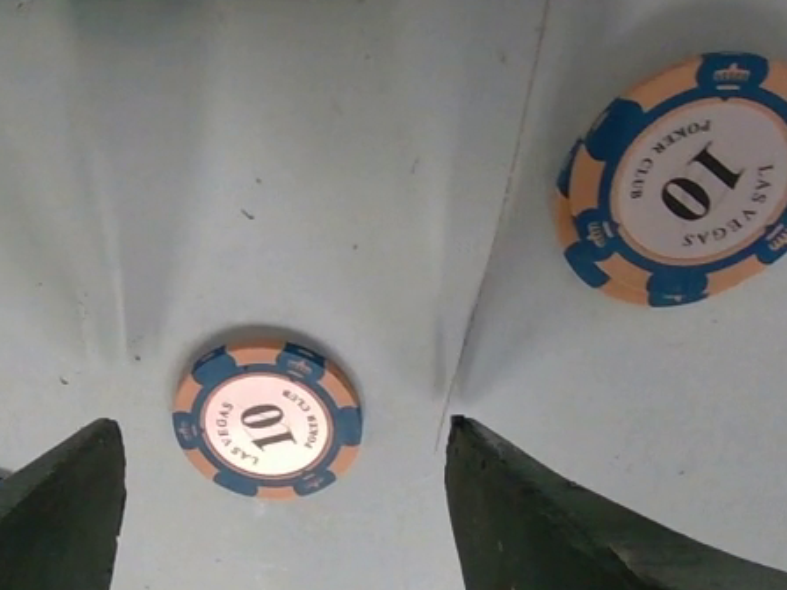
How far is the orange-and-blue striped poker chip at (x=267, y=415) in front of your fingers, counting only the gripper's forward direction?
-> 9 millimeters
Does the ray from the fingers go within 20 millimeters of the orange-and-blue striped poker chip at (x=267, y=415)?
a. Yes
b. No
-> a. Yes
